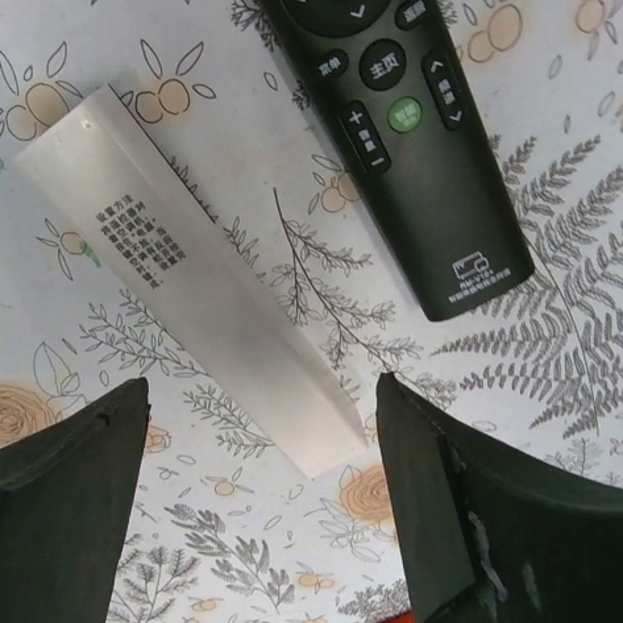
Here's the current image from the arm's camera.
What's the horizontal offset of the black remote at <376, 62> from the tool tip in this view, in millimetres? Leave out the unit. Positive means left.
-30

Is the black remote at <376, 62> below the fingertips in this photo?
no

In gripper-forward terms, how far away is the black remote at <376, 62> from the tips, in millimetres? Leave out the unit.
56

